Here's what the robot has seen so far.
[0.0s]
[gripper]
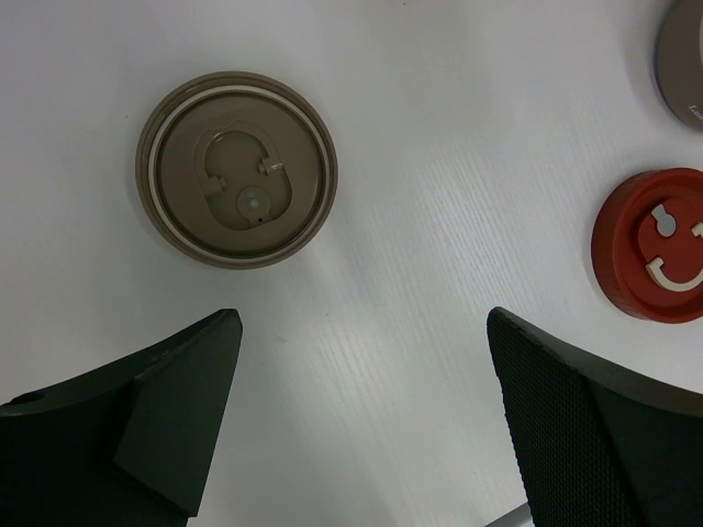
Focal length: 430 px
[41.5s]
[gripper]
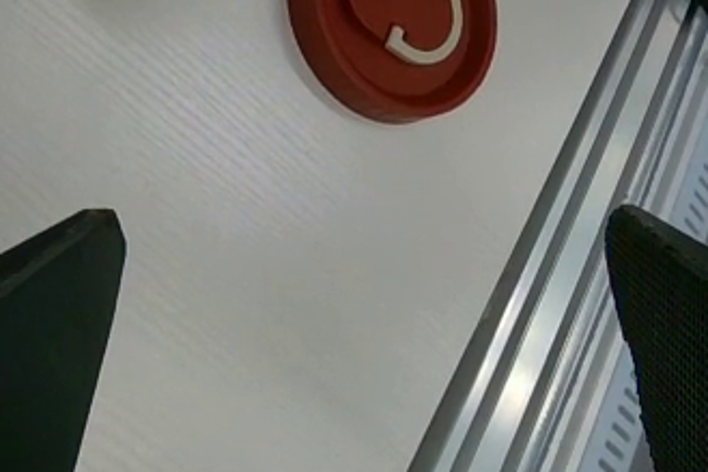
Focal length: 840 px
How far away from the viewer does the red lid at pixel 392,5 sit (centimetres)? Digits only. 39.8
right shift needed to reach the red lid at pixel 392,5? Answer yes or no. Yes.
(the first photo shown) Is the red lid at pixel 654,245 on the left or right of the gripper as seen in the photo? right
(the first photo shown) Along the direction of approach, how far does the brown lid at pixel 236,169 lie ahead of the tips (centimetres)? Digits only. 12.7
